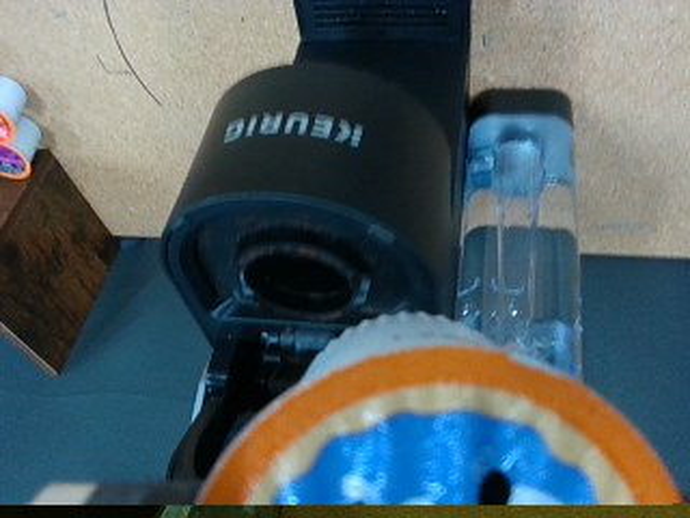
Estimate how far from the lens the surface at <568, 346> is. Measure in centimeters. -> 39.4 centimeters
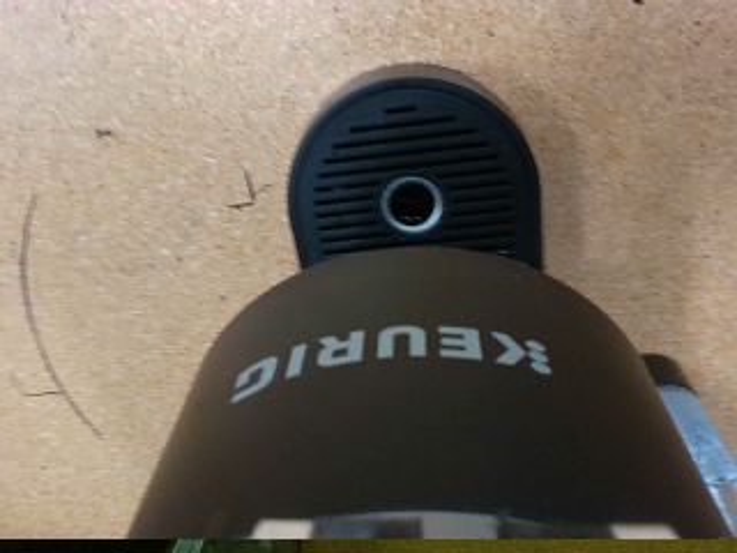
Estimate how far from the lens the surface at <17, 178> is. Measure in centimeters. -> 36.3 centimeters
